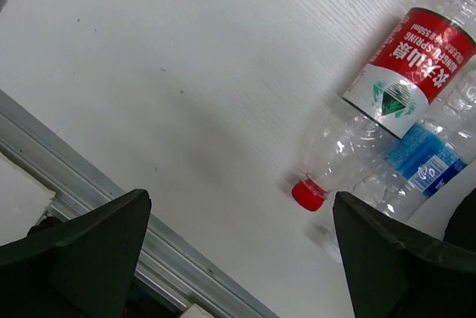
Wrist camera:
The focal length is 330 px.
How far to the left or right of where the gripper is pointing is the blue label at pixel [424, 161] in inches? Right 6 in
How far is the blue label at pixel [424, 161] in front of your fingers, counting only the gripper's forward direction in inches? 4 in
